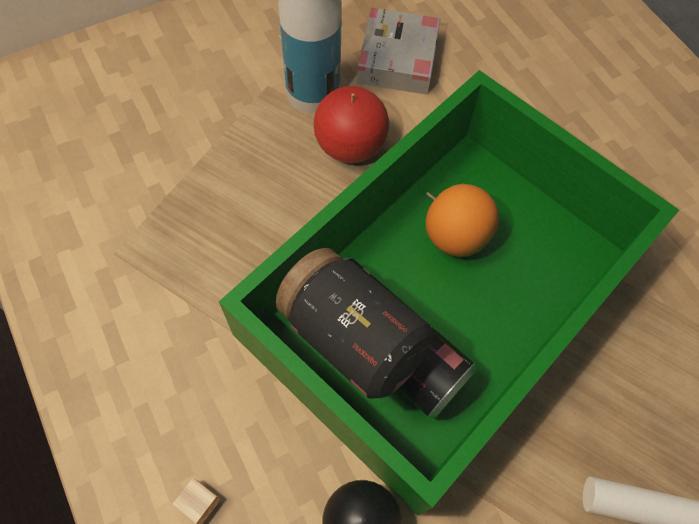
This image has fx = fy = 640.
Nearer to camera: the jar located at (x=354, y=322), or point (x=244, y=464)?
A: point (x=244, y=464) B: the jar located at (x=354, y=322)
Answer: B
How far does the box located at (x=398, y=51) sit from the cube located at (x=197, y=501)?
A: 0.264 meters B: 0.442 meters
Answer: B
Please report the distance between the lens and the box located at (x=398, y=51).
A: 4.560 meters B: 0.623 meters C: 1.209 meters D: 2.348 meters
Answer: B
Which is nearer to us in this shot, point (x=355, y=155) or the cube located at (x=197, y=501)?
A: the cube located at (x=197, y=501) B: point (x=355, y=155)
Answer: A
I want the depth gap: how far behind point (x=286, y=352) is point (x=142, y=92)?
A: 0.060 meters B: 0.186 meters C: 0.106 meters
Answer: B
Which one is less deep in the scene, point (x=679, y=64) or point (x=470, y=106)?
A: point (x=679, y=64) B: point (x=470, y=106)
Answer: B
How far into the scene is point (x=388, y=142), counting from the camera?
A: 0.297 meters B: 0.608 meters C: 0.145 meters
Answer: B
